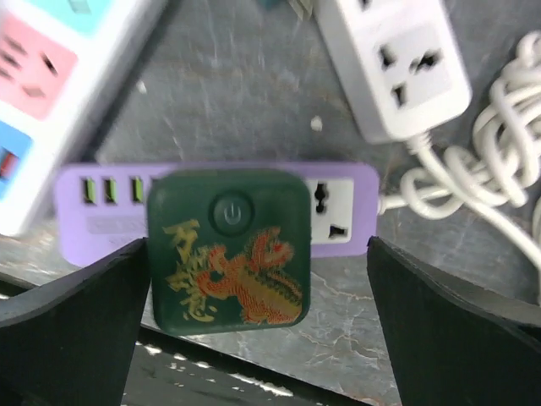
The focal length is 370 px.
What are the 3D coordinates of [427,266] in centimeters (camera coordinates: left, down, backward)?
(-4.7, 1.9, -11.0)

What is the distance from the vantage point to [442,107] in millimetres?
184

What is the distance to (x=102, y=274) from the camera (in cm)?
10.3

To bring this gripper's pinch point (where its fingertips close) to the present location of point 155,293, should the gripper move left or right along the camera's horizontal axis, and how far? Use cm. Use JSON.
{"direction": "left", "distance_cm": 3.4}

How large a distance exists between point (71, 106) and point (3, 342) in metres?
0.126

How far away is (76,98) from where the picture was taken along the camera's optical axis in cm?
16.1

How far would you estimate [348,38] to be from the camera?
0.177m

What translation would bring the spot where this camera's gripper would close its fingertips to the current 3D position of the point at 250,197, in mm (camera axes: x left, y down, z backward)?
(2, -19, 28)

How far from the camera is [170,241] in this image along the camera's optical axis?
11.8cm

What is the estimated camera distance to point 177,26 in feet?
0.624

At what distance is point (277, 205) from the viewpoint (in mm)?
124

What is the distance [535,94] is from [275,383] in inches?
8.94

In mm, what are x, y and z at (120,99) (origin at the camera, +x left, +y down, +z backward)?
(80, -55, -191)

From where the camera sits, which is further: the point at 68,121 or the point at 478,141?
the point at 478,141

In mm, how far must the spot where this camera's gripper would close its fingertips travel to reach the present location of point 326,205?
54

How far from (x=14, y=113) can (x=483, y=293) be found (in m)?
0.188

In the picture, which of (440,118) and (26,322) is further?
(440,118)

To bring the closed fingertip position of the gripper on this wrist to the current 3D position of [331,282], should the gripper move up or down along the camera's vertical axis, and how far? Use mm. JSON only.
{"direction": "down", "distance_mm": 32}

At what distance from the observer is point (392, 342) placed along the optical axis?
12.3cm

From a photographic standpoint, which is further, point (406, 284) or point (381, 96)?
point (381, 96)

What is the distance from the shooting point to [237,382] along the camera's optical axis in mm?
229

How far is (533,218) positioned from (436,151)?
85 millimetres

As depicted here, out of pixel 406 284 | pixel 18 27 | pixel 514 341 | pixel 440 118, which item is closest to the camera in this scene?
pixel 514 341

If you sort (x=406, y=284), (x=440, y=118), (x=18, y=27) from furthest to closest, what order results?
(x=440, y=118), (x=18, y=27), (x=406, y=284)

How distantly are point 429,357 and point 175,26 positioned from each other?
187 mm

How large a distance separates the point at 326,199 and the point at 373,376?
0.140 m

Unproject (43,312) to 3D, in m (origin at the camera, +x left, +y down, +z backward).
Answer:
(0.048, 0.023, -0.076)
